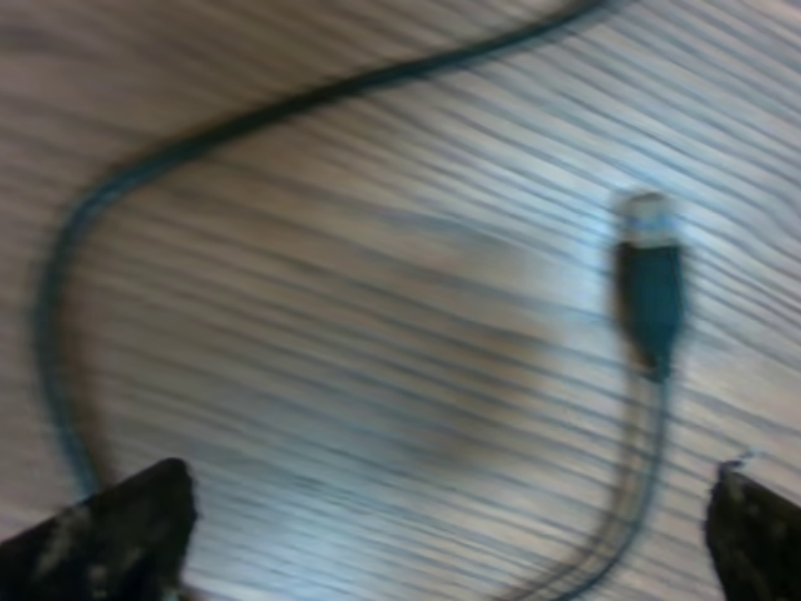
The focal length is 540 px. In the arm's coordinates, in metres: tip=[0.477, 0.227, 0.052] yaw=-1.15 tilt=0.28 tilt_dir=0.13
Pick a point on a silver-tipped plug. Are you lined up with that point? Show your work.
Silver-tipped plug: pixel (649, 224)
Where the gripper would land: (437, 385)
Error right in the image ≈ 0.057 m
Error up in the image ≈ 0.045 m
Image right, in the arm's axes = (cos(yaw), sin(yaw)) = (cos(-1.15), sin(-1.15)) = (0.408, -0.913)
Image up, in the arm's axes = (-sin(yaw), cos(yaw)) = (0.913, 0.408)
Move = error right · image right + error up · image up = 0.057 · (0.408, -0.913) + 0.045 · (0.913, 0.408) = (0.064, -0.034) m
Target = tip + move = (0.477, 0.227) + (0.064, -0.034) = (0.541, 0.193) m
Distance to move = √(0.064² + (-0.034)²) = 0.072 m
Lined up (within 0.02 m)? 0.072 ≥ 0.02, so no
